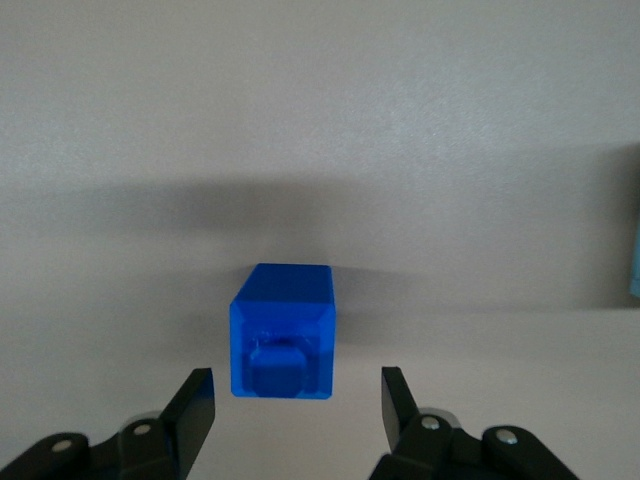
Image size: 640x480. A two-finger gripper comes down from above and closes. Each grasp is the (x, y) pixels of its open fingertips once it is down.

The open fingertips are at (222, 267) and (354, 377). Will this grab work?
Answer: Yes

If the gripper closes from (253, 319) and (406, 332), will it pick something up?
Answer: No

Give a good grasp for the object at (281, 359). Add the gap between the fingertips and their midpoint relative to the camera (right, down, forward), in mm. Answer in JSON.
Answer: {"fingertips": [[218, 326], [356, 328]], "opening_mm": 67, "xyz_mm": [-18, 42, 188]}

